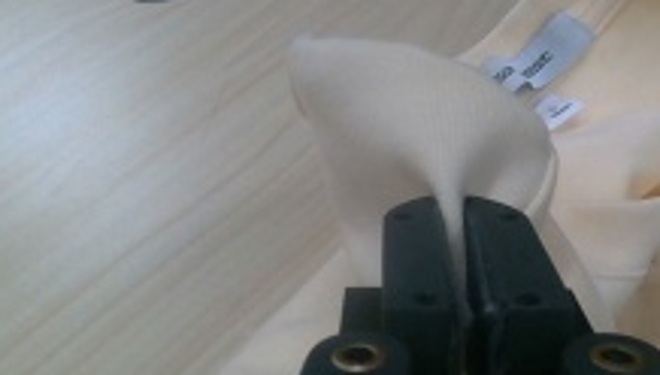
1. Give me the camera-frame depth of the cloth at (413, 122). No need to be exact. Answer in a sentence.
The cloth at (413, 122) appears at a camera distance of 150 mm.
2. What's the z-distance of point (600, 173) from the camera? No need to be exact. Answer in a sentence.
From the viewpoint of this photo, point (600, 173) is 220 mm away.
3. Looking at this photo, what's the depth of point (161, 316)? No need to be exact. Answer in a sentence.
Relative to the camera, point (161, 316) sits at a depth of 231 mm.
